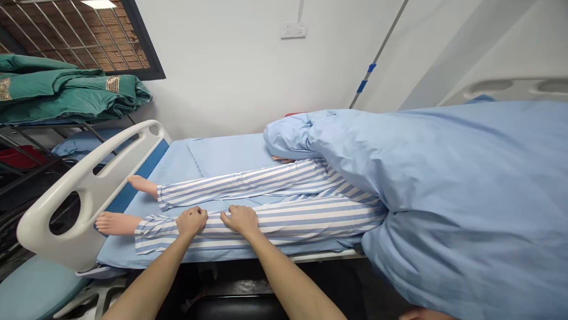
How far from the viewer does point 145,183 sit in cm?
45.8

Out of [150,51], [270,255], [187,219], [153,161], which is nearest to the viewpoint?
[270,255]

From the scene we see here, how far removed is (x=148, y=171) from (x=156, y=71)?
1021 mm

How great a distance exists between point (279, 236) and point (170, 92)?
4.876 ft

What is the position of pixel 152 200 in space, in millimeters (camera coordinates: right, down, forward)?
(-533, 225, 507)

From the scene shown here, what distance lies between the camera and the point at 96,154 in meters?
0.353

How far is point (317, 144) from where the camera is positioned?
60.4cm

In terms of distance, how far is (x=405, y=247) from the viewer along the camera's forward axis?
1.374ft

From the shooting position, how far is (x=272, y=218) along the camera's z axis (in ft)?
1.491

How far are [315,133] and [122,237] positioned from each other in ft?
2.690

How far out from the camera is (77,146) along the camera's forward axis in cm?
82.3

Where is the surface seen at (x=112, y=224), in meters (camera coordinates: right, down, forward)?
(-0.475, 0.247, 0.314)

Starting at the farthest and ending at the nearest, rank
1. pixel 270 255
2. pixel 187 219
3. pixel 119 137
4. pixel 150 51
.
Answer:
pixel 150 51
pixel 119 137
pixel 187 219
pixel 270 255

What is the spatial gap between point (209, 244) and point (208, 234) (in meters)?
0.042

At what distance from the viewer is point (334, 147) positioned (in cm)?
54.1

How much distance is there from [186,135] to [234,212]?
1.319m

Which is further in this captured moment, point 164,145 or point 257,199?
point 164,145

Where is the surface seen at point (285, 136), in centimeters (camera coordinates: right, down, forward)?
(0.2, -13.9, 69.7)

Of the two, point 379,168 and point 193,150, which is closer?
point 379,168

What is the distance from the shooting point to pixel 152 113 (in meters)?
1.031

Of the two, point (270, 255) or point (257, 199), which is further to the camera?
point (257, 199)

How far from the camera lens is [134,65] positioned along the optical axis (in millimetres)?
1415

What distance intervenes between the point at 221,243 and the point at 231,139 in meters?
0.785
